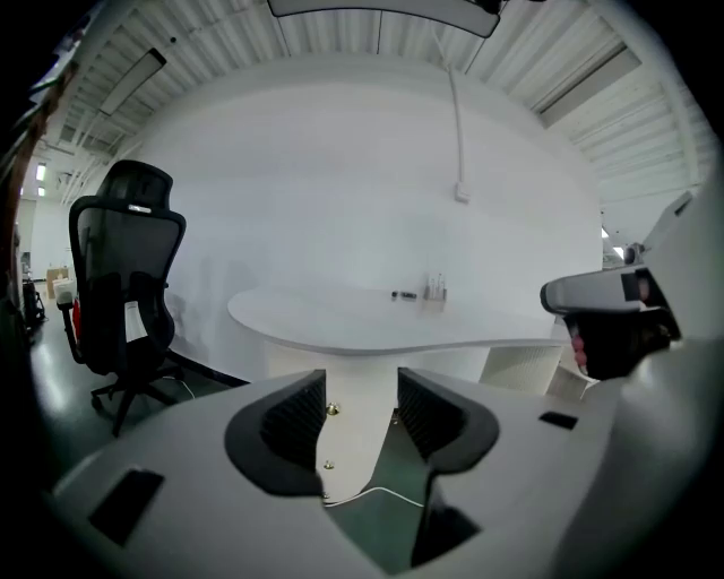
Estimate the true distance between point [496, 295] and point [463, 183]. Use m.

0.621 m

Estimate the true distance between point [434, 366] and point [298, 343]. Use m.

0.878 m

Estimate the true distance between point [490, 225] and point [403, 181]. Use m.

0.519 m

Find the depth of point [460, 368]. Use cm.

85.1 cm

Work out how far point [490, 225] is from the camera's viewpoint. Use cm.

75.9 cm

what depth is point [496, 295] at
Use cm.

79.6 cm

